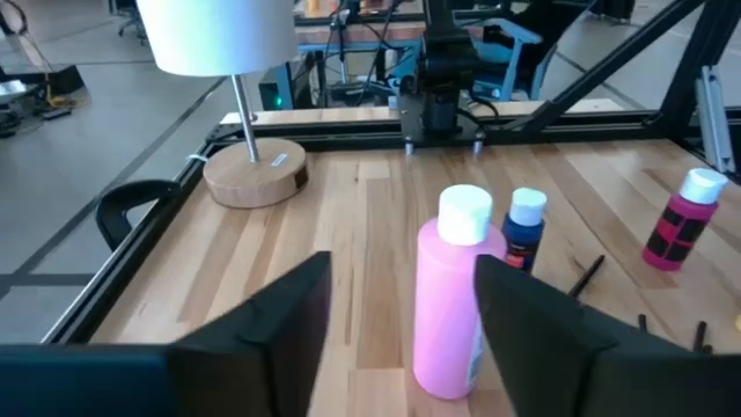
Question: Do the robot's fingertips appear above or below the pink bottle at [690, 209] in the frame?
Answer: below

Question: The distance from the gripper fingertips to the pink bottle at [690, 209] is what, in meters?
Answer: 0.345m

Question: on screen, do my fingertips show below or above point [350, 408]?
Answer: above

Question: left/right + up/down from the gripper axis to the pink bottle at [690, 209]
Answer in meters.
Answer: 0.268m to the right / 0.053m down

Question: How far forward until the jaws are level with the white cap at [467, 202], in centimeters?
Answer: 8.8cm

